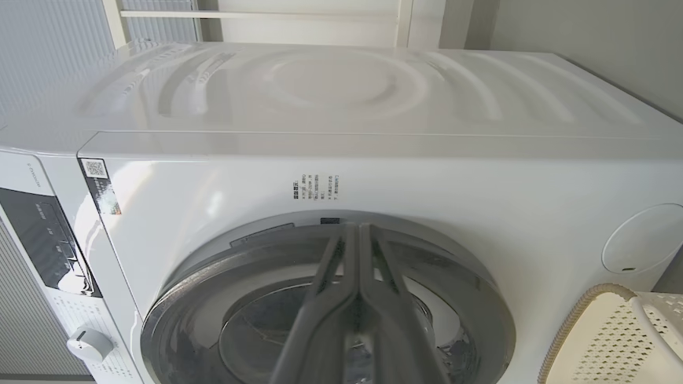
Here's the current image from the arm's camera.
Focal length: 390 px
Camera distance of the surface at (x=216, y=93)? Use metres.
around 0.443m
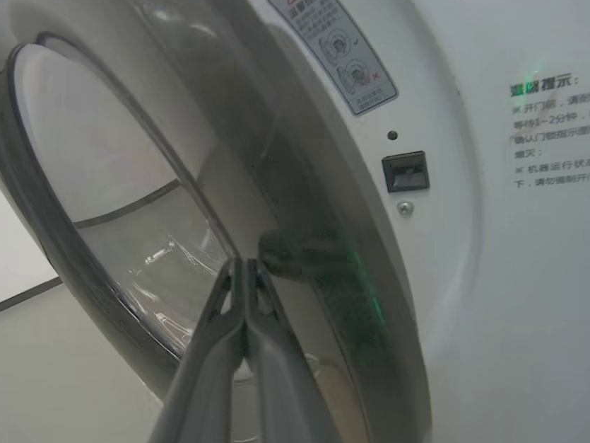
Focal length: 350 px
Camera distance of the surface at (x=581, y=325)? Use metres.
around 0.183m
